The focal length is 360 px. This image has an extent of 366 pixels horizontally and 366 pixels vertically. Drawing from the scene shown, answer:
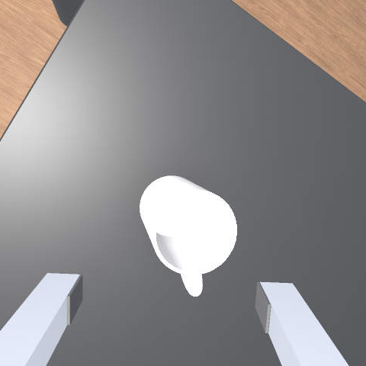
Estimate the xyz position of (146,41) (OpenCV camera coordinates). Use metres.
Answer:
(-0.038, -0.143, 0.369)

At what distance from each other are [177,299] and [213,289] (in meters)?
0.043

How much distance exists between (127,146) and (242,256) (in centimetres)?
17.9

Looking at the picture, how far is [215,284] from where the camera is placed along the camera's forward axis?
41.6 cm

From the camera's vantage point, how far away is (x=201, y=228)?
1.221 ft

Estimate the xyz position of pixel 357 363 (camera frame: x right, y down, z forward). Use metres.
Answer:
(0.221, 0.228, 0.468)

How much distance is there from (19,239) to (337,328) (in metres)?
0.387

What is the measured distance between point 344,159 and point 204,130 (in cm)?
17.2

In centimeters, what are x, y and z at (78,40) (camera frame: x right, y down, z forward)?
(-10.3, -14.0, 35.6)

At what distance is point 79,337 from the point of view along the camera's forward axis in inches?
15.41

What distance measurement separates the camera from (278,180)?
1.365 feet

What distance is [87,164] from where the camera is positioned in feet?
1.220

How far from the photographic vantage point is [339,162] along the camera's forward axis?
429 mm

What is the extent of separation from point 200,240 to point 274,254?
0.391 feet

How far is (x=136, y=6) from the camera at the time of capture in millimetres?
363

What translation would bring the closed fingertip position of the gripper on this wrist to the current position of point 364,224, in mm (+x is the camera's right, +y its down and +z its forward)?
(225, 6, 300)

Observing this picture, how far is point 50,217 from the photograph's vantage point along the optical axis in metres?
0.370

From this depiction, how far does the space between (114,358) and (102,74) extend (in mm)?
306

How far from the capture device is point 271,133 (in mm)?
408
